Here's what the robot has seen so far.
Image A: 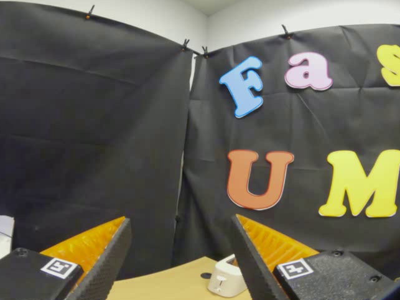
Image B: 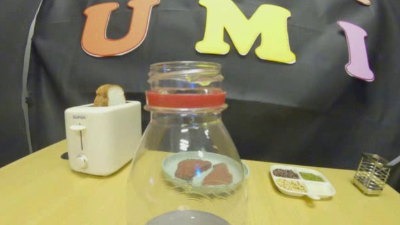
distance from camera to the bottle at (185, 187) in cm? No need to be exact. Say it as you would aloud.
eight centimetres
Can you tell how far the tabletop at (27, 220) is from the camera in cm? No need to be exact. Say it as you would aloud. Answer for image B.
nineteen centimetres
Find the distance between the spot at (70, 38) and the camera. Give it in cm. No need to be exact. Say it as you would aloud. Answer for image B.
sixty-six centimetres
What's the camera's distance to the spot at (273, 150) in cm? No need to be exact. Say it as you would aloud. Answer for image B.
sixty-six centimetres
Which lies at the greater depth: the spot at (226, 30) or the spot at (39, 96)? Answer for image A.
the spot at (226, 30)
